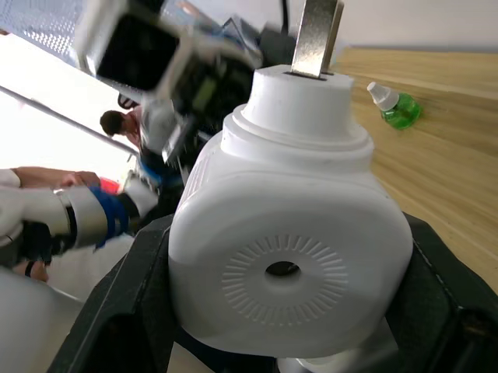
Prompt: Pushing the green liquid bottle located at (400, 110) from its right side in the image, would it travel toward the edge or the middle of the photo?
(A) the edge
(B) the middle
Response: B

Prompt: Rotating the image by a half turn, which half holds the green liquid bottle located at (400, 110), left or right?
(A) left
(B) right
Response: A

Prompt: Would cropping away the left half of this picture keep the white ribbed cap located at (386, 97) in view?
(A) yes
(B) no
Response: A

